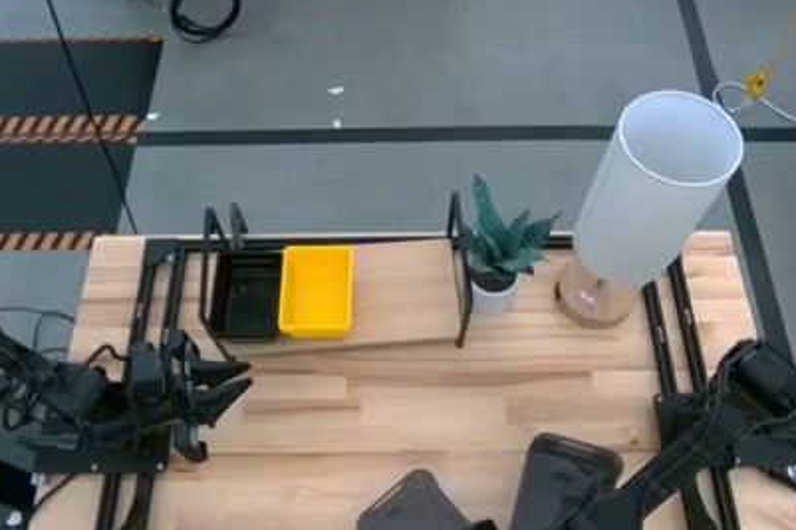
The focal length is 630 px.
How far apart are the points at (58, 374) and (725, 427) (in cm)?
73.6
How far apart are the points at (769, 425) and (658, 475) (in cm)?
11.9
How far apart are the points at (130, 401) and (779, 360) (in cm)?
74.8
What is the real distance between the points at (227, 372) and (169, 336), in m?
0.092
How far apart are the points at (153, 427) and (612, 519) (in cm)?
56.5
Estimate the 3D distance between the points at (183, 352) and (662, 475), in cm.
60.8
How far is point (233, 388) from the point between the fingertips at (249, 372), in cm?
3.1
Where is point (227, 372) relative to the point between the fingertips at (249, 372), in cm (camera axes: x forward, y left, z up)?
1.0, 3.1, -0.1
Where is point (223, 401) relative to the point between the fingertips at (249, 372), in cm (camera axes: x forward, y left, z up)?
-0.9, 3.1, -3.7
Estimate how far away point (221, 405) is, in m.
0.804
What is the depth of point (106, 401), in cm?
75.4
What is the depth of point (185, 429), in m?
0.743
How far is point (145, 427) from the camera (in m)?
0.797
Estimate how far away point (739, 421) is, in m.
0.635
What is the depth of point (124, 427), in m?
0.788
